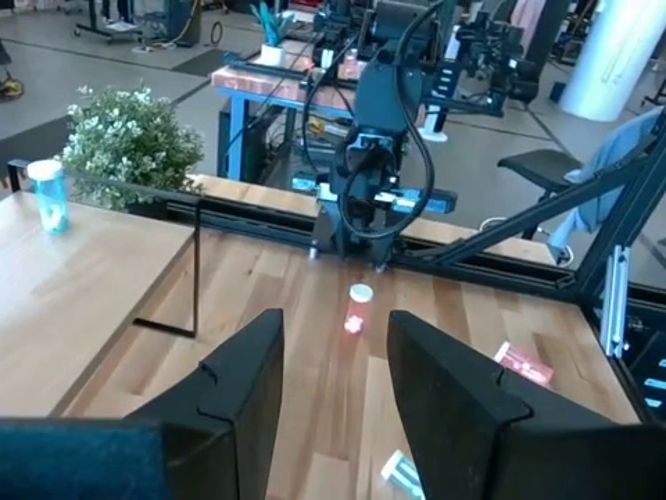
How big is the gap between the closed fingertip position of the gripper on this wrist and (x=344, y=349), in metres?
0.445

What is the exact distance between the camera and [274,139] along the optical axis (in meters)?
2.640

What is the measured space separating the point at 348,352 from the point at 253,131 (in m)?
1.639

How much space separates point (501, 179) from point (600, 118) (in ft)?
7.095

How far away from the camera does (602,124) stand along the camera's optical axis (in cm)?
481.5

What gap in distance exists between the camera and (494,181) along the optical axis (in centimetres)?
331.1

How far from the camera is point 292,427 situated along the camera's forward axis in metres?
0.442

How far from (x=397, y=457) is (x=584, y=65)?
5212 mm

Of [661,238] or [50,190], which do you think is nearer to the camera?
[50,190]

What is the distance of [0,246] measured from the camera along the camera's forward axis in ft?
1.202

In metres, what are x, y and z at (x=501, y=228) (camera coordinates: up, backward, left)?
(0.031, -0.658, -0.239)

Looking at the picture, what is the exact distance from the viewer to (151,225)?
0.433m

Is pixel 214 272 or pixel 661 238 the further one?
pixel 661 238

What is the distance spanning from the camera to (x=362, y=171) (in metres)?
0.529

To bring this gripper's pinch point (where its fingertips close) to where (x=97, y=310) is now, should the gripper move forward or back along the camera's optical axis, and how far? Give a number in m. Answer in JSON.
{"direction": "forward", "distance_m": 0.216}

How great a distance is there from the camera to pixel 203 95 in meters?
3.980

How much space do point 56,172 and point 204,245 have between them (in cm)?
31.2

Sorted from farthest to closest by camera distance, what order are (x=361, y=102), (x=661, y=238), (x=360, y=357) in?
(x=661, y=238) → (x=360, y=357) → (x=361, y=102)

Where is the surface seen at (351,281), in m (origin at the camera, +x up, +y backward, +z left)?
(-0.046, -0.665, -0.026)

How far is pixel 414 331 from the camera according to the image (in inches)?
3.67

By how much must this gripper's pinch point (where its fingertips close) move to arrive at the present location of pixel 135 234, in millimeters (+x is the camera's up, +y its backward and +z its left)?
(35, -307, 192)

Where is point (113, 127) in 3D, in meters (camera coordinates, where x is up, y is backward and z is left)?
(0.149, -0.529, 0.268)

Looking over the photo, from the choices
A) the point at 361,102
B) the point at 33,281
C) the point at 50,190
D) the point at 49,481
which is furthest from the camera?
the point at 361,102

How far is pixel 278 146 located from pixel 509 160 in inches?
51.49

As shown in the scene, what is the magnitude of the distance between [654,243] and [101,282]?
129.96 inches

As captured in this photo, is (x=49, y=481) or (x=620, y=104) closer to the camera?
(x=49, y=481)

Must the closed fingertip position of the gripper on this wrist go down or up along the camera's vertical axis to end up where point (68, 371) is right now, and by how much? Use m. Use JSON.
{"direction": "down", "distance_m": 0.058}
